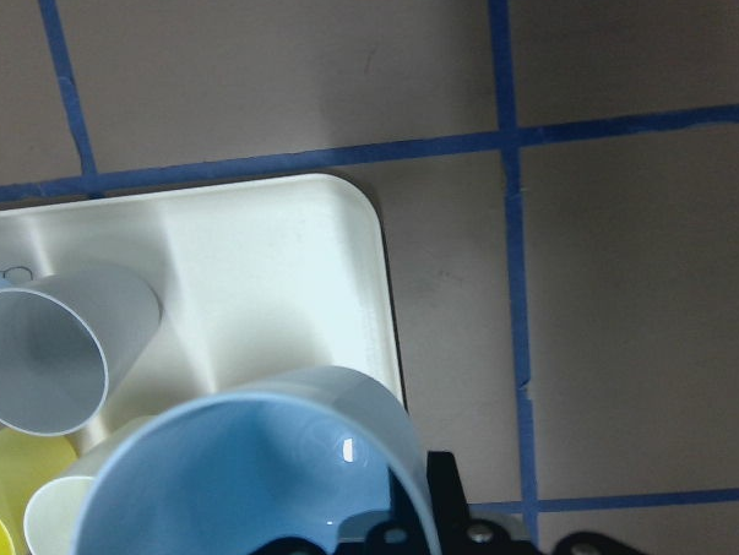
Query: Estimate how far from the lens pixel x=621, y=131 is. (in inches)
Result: Approximately 12.0 in.
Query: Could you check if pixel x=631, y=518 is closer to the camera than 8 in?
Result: No.
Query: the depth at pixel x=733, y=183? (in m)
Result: Close to 0.308 m.
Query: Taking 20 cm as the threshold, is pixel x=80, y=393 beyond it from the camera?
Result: Yes.
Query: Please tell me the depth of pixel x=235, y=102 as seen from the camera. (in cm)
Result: Around 31.3 cm.
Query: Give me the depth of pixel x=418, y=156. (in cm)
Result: 31.5 cm, roughly.
